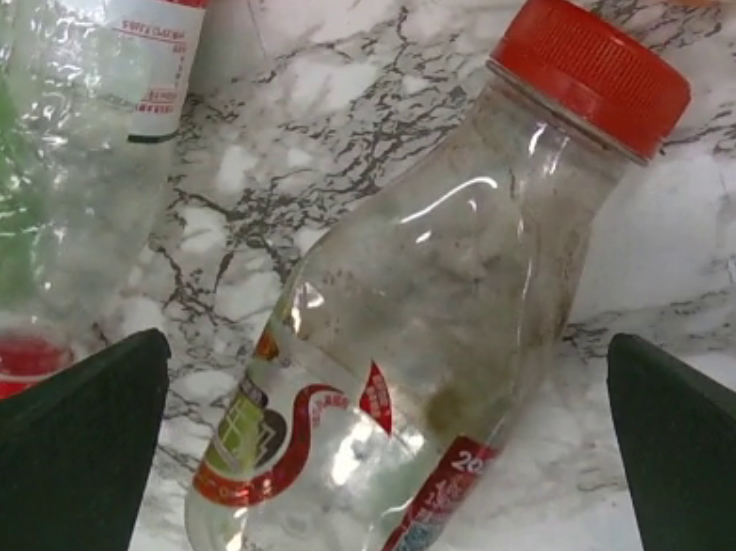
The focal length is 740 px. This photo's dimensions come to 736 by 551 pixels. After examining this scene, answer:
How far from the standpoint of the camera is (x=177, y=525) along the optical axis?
0.871 feet

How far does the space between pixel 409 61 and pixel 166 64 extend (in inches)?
2.44

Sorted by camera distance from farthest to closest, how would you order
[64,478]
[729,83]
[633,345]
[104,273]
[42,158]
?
[104,273], [42,158], [729,83], [633,345], [64,478]

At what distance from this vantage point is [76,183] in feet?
0.658

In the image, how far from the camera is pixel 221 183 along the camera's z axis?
0.228 m

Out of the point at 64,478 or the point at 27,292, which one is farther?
the point at 27,292

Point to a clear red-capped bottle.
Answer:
(433, 333)

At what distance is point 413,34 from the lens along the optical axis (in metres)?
0.189

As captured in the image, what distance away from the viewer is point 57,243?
0.689 feet

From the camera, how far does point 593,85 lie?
0.133 m

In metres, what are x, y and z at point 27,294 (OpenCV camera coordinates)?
(-0.096, 0.005, 0.215)

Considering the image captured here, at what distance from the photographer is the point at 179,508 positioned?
0.865ft

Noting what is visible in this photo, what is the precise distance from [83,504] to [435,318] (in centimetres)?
7.7

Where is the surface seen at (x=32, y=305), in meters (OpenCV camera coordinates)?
(-0.096, 0.009, 0.218)

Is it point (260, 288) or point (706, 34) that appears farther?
point (260, 288)

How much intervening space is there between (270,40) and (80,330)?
108mm

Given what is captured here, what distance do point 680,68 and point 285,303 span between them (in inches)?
4.11

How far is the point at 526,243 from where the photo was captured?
148 mm
